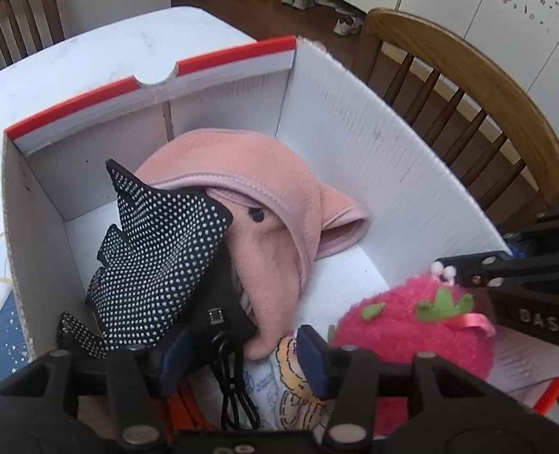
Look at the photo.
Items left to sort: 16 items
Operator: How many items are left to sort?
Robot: There are 16 items left to sort.
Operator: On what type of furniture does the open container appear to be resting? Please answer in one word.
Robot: Table
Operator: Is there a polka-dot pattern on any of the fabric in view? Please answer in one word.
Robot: Yes
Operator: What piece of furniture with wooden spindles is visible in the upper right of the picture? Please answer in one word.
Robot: Chair
Operator: Depth check: which is nearer the camera, the pink fleece garment at <253, 213> or the fuzzy pink strawberry-shaped plush toy at <409, 331>? Tell me briefly.
Robot: The fuzzy pink strawberry-shaped plush toy, I think.
